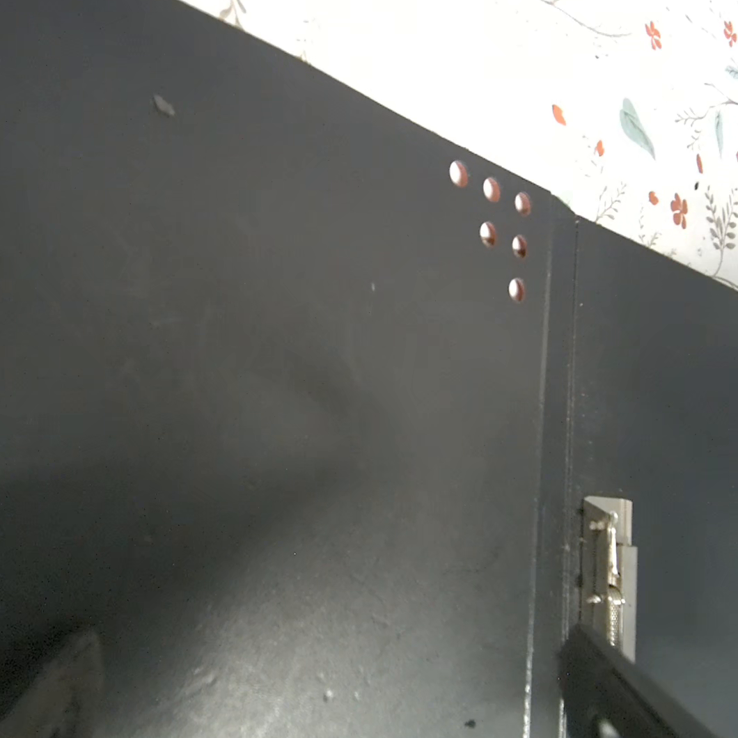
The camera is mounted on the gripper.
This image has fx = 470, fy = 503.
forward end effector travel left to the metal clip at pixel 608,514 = 3 in
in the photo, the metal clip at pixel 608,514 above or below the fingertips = above
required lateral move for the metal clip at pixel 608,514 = right
